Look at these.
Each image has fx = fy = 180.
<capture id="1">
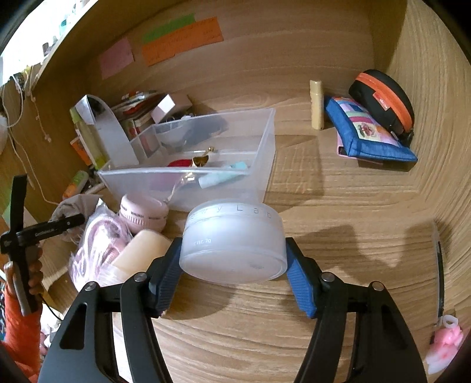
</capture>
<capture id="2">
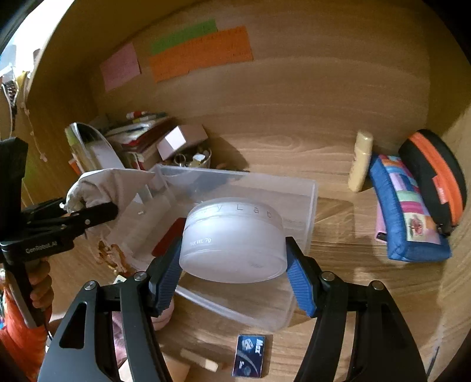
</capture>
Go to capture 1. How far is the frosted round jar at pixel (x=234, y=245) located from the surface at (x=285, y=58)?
About 0.368 meters, straight-line.
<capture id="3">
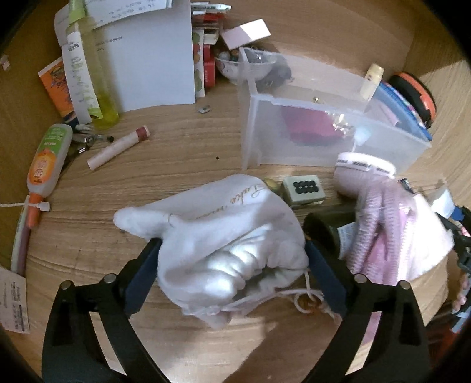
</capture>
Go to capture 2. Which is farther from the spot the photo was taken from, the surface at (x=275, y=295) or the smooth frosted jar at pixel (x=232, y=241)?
It would be the surface at (x=275, y=295).
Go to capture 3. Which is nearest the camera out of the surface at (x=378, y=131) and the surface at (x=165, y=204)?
That's the surface at (x=165, y=204).
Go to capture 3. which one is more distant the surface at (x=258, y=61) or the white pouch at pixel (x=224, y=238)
The surface at (x=258, y=61) lies farther out.
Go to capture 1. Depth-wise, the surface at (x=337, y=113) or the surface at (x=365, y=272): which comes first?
the surface at (x=365, y=272)
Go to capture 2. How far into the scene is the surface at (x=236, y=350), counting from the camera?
It's about 0.126 meters away.
